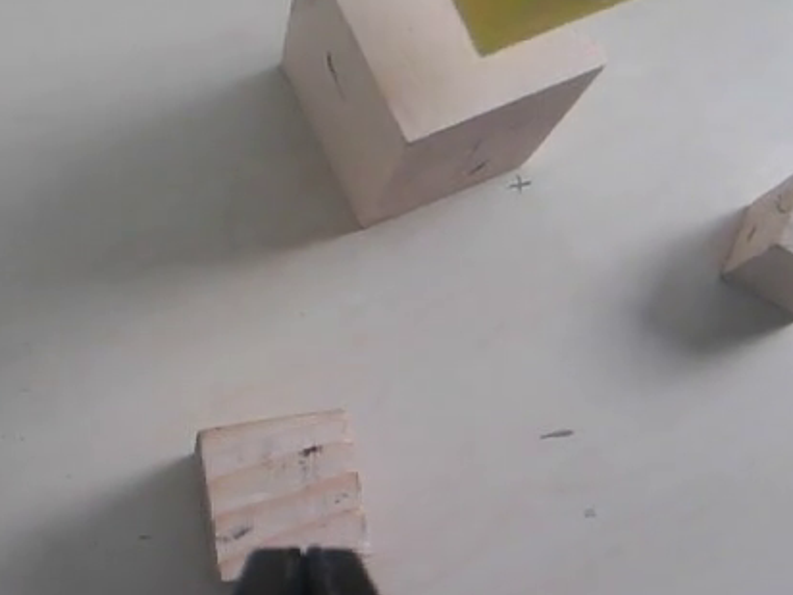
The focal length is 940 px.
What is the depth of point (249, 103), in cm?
38.8
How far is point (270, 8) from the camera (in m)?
0.40
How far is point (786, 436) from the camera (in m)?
0.38
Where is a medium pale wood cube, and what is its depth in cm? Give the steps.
Pixel: (281, 486)
Edge pixels: (208, 507), (358, 479)
Span in the image = √((358 - 208)² + (507 - 479)²) = 153 px
True span ≈ 4.9 cm
Depth = focal length × true span / span in the image = 940 × 4.9 / 153 = 30.1 cm
